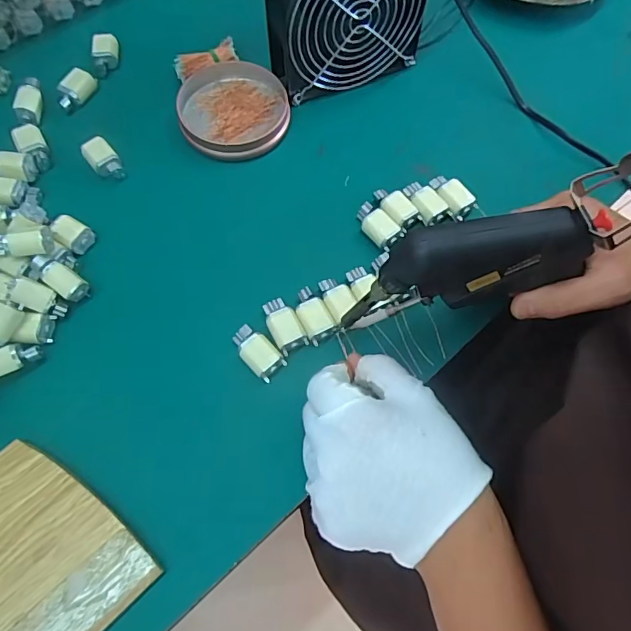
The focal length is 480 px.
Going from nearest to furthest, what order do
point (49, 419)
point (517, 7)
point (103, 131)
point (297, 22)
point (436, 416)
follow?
1. point (436, 416)
2. point (49, 419)
3. point (297, 22)
4. point (103, 131)
5. point (517, 7)

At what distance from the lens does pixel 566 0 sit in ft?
1.516

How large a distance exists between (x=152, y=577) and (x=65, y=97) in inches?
14.36

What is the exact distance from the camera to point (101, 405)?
31.5cm

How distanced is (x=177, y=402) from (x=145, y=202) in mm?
160

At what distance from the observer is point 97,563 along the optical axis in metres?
0.271

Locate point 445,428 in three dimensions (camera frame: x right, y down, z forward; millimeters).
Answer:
(70, 61, 260)

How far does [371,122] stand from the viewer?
0.414 m

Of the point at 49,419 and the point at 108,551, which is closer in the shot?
the point at 108,551

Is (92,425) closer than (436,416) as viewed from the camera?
No

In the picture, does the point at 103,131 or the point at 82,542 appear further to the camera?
the point at 103,131

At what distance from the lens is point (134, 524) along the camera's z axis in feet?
0.927

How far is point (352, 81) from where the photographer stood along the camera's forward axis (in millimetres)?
413

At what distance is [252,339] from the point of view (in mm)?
315

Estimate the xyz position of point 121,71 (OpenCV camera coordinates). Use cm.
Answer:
(-17.0, -21.3, 42.3)

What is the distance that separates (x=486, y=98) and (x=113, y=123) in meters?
0.321

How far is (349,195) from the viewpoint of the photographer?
1.249 feet

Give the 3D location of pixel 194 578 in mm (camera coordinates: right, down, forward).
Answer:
(-69, 149, 274)

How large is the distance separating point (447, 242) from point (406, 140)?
7.99 inches

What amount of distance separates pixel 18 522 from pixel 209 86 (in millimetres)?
351

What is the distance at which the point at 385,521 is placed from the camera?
0.808 ft

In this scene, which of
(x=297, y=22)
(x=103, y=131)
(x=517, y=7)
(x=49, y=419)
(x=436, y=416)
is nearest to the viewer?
(x=436, y=416)

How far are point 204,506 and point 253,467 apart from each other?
0.036m
